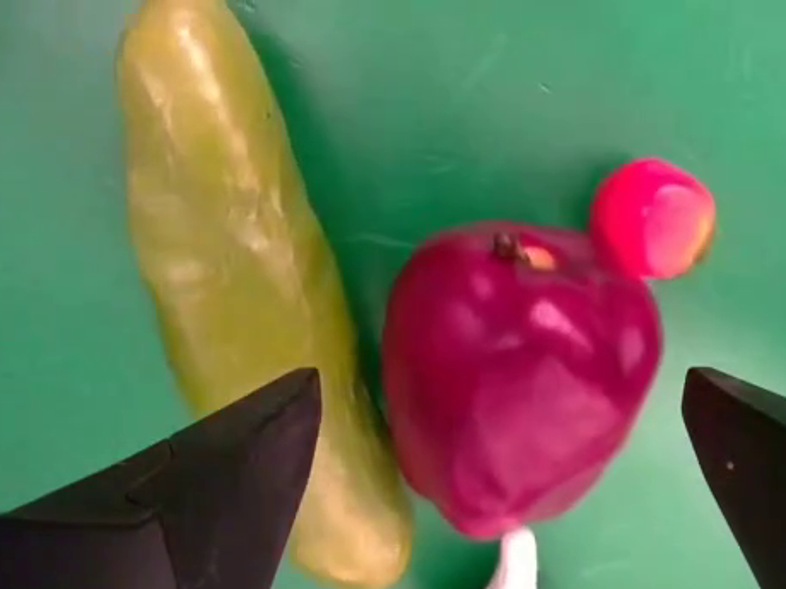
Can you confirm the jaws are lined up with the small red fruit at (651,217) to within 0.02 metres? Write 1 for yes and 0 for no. 0
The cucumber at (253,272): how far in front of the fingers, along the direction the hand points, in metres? About 0.025 metres along the axis.
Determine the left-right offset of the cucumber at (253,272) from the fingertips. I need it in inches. Looks like 2.3 inches to the left.
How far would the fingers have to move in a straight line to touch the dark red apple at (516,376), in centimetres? The fingertips are 0.7 centimetres from the dark red apple at (516,376).
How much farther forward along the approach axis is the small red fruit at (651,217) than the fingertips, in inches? Approximately 1.9 inches.
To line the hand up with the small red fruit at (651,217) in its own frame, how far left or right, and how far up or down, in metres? The sideways and vertical offset from the gripper's axis to the small red fruit at (651,217) is 0.038 metres to the right and 0.026 metres up.
